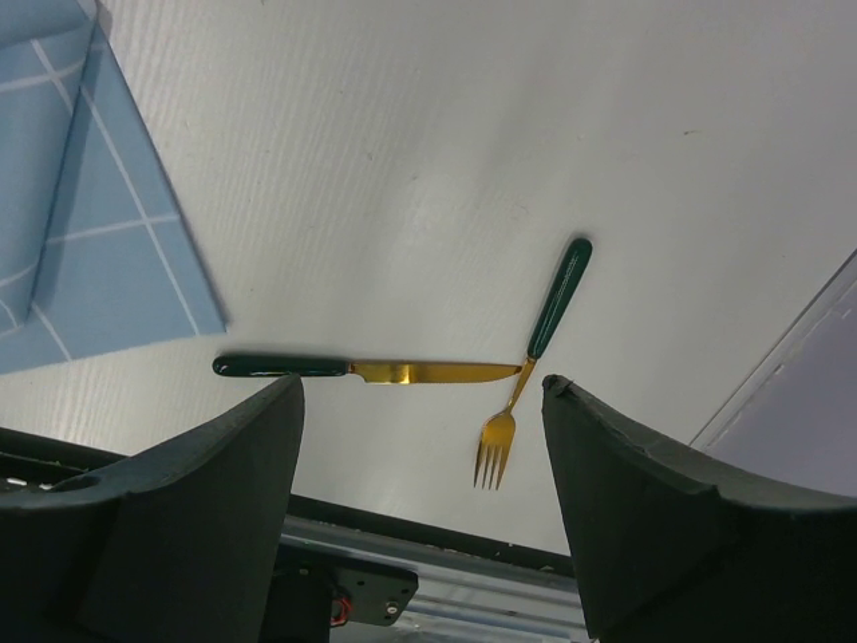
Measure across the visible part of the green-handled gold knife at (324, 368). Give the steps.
Real size ≈ 18.9 cm
Edge pixels: (212, 364), (507, 376)
Size in the image = √((507 − 212)² + (376 − 364)²) = 295 px
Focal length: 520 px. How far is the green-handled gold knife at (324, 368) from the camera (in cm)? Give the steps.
Depth = focal length × real size ÷ size in the image = 520 × 18.9 ÷ 295 = 33.3 cm
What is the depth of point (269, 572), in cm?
11.8
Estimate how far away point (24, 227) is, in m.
0.269
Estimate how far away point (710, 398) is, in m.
0.378
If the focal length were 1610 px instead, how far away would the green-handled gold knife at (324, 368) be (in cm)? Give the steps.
Depth = focal length × real size ÷ size in the image = 1610 × 18.9 ÷ 295 = 103.1 cm
